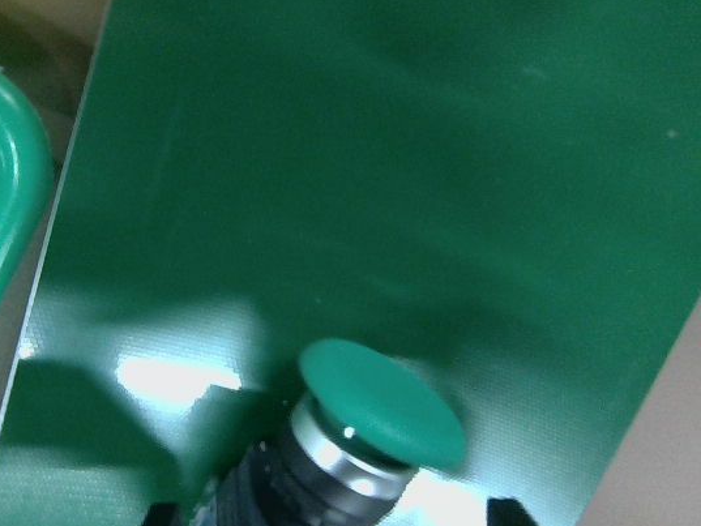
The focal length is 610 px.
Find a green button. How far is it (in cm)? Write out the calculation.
Position in the image: (359, 386)
Endpoints: (304, 351), (463, 457)
Size in the image = √((463 - 304)² + (457 - 351)²) = 191 px
Physical size ≈ 4.0 cm
Depth = focal length · physical size / size in the image = 610 · 4.0 / 191 = 12.8 cm
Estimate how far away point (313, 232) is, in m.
0.133
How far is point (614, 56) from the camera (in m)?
0.129
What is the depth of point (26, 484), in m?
0.143
